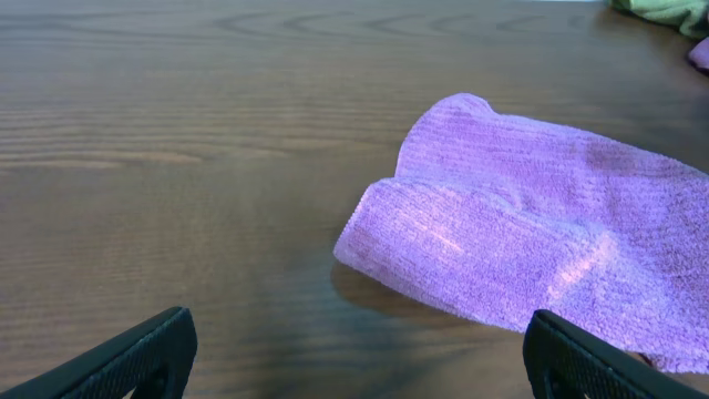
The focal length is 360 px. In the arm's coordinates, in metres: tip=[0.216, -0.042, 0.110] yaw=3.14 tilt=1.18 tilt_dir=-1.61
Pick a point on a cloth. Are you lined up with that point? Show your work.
Cloth: at (552, 220)
Spot straight below the gripper: below the image
Offset right in the image ≈ 0.146 m
Offset up in the image ≈ 0.118 m
Image right, in the arm's axes = (cos(yaw), sin(yaw)) = (cos(3.14), sin(3.14)) = (-1.000, 0.002)
Image up, in the arm's axes = (-sin(yaw), cos(yaw)) = (-0.002, -1.000)
Move = offset right × image right + offset up × image up = 0.146 × (-1.000, 0.002) + 0.118 × (-0.002, -1.000) = (-0.146, -0.118) m
Target = tip + move = (0.216, -0.042) + (-0.146, -0.118) = (0.070, -0.160) m
Length of the move = √((-0.146)² + (-0.118)²) = 0.188 m
Lined up (within 0.02 m)? 0.188 ≥ 0.02, so no
